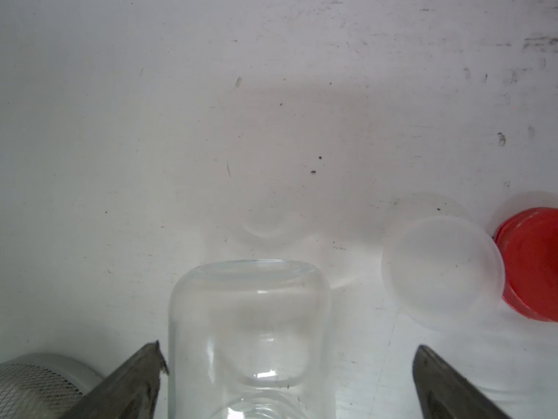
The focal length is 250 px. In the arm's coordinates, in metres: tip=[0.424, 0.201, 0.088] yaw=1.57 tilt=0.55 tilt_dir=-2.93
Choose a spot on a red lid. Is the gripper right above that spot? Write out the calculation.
Red lid: at (557, 248)
Where the gripper would land: (299, 305)
Error right in the image ≈ 0.153 m
Error up in the image ≈ 0.039 m
Image right, in the arm's axes = (cos(yaw), sin(yaw)) = (cos(1.57), sin(1.57)) = (0.001, 1.000)
Image up, in the arm's axes = (-sin(yaw), cos(yaw)) = (-1.000, 0.001)
Move = error right * image right + error up * image up = 0.153 * (0.001, 1.000) + 0.039 * (-1.000, 0.001) = (-0.039, 0.153) m
Target = tip + move = (0.424, 0.201) + (-0.039, 0.153) = (0.385, 0.354) m
Distance to move = sqrt((-0.039)^2 + 0.153^2) = 0.158 m
Lined up (within 0.02 m)? 0.158 >= 0.02, so no
